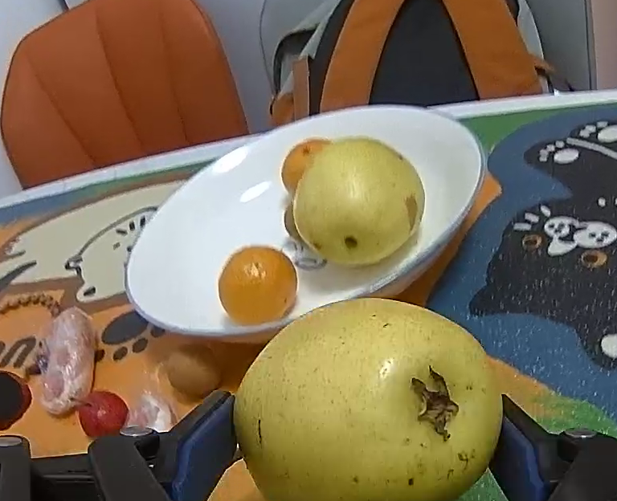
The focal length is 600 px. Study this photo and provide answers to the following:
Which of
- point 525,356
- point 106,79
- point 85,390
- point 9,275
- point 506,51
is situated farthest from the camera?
point 106,79

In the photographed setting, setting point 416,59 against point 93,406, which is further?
point 416,59

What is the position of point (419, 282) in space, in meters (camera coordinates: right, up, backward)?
(0.057, -0.016, -0.302)

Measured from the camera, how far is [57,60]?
1.098m

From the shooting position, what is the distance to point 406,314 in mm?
120

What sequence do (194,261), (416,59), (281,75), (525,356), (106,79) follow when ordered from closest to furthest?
1. (525,356)
2. (194,261)
3. (416,59)
4. (281,75)
5. (106,79)

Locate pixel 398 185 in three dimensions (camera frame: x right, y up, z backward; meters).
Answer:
(0.043, 0.031, -0.284)

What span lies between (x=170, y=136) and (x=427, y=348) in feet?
3.626

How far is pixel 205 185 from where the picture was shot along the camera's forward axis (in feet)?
1.324

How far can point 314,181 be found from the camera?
29.3 centimetres

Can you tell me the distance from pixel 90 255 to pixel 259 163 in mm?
171

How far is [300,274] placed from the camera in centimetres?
33.4

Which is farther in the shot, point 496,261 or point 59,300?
point 59,300

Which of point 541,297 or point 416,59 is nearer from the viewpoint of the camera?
point 541,297

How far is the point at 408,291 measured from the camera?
11.77 inches

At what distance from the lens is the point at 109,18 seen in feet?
3.580

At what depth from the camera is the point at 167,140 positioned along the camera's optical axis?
1.155m

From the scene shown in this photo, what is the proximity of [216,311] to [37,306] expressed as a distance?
200 mm

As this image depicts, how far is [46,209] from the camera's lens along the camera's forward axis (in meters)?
0.607

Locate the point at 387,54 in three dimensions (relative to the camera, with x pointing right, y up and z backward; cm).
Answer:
(9.2, 23.5, -68.9)

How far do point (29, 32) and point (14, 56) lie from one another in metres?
0.084

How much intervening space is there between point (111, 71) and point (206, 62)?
0.226 m

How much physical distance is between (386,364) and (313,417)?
17 mm
